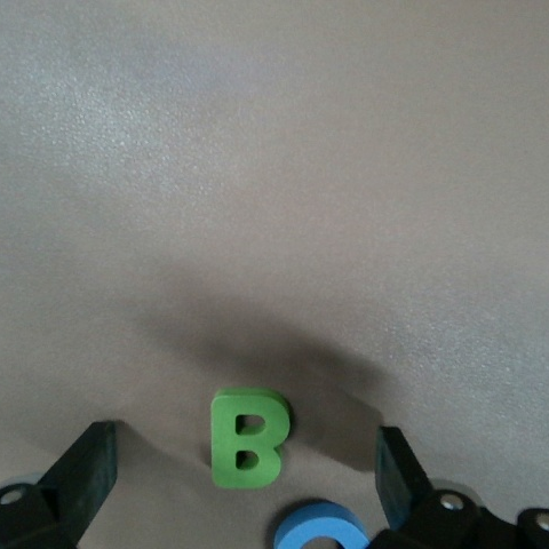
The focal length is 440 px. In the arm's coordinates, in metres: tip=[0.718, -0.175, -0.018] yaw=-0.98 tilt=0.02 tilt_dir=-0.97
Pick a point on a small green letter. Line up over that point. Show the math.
Small green letter: pixel (246, 456)
Where the gripper would land: (246, 447)
Offset right in the picture ≈ 0.001 m
Offset up in the picture ≈ 0.004 m
Picture right, in the arm's axes = (cos(yaw), sin(yaw)) = (cos(-0.98), sin(-0.98)) = (0.557, -0.830)
Picture up, in the arm's axes = (-sin(yaw), cos(yaw)) = (0.830, 0.557)
Move = offset right × picture right + offset up × picture up = 0.001 × (0.557, -0.830) + 0.004 × (0.830, 0.557) = (0.004, 0.001) m
New position = tip + move = (0.718, -0.175) + (0.004, 0.001) = (0.722, -0.174) m
Length of the move = √(0.004² + 0.001²) = 0.004 m
Lined up before the move (within 0.02 m)? 0.004 < 0.02, so yes
